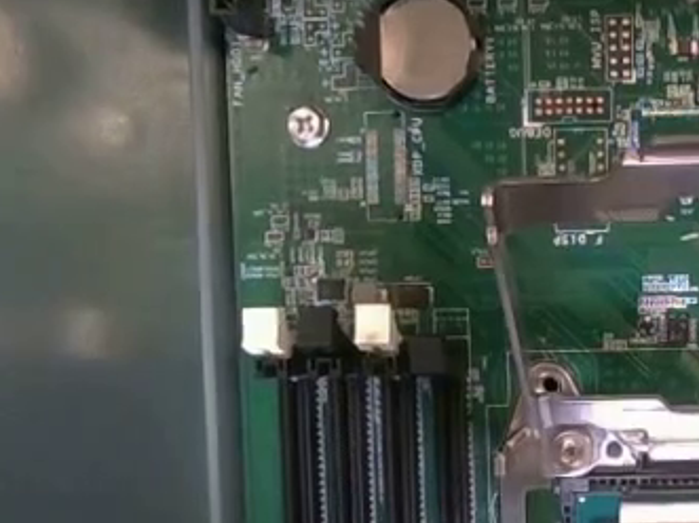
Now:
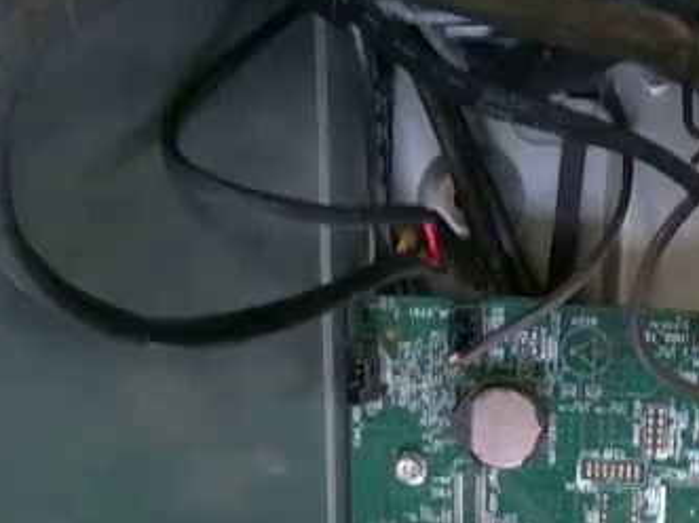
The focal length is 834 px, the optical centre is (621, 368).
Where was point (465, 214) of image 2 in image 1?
out of view
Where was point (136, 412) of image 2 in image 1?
out of view
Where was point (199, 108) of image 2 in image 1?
out of view
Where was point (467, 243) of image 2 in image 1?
out of view
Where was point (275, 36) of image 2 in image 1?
out of view
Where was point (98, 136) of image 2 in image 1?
out of view
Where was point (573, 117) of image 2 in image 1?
out of view
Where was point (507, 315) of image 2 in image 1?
out of view
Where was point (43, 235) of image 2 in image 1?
out of view
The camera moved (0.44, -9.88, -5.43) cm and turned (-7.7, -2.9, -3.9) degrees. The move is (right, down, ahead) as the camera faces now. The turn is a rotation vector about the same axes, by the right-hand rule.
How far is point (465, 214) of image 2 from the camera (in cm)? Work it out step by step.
In image 1: out of view, so can't triangulate
Depth ≈ 20.6 cm
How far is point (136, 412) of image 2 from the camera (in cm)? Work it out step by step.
In image 1: out of view, so can't triangulate
Depth ≈ 13.1 cm
